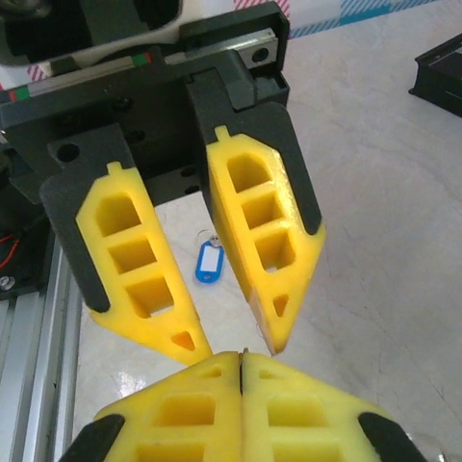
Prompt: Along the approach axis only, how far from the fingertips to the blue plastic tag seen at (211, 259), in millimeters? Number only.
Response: 227

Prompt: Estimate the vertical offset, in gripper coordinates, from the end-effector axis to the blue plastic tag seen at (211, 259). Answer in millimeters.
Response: down: 100

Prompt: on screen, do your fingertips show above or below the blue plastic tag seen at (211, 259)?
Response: below

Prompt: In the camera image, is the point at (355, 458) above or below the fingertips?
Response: below

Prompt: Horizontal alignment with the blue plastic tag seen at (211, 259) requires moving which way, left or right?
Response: left

